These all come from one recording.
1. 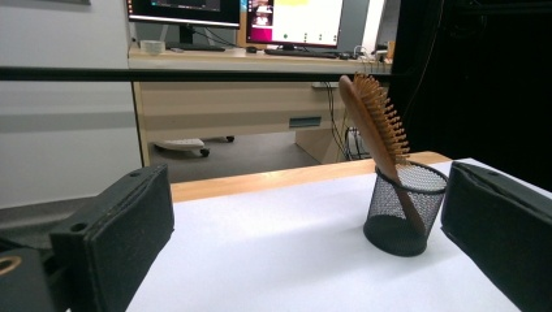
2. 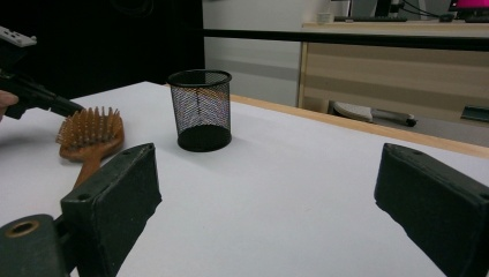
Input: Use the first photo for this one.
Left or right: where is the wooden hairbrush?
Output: Right.
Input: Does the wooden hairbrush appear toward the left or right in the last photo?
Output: Left.
